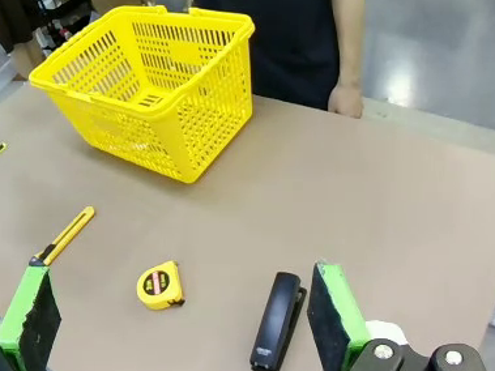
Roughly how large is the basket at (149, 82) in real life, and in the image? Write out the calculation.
Real span ~ 37.8 cm
Edge pixels: (34, 85), (251, 99)
Span in the image = sqrt((251 - 34)**2 + (99 - 85)**2) = 217 px
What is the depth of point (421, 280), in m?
0.511
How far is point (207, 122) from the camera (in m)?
0.721
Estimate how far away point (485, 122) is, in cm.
182.2
